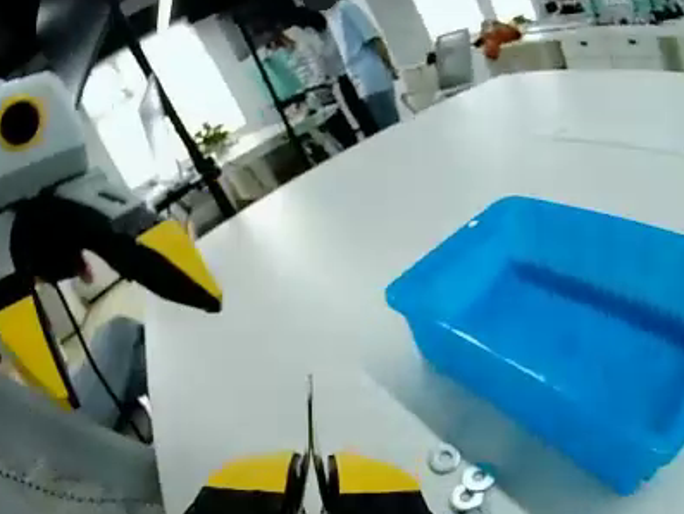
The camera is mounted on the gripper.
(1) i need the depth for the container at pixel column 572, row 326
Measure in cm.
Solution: I'd estimate 17.9 cm.
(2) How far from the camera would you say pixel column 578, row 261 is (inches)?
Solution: I'd say 7.6 in.
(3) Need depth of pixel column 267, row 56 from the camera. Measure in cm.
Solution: That's 167.5 cm.
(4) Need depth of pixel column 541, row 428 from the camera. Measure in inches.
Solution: The depth is 5.2 in.
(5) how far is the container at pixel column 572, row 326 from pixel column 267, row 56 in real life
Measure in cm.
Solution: That's roughly 192.2 cm.
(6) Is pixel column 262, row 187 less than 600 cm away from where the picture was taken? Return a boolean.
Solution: true
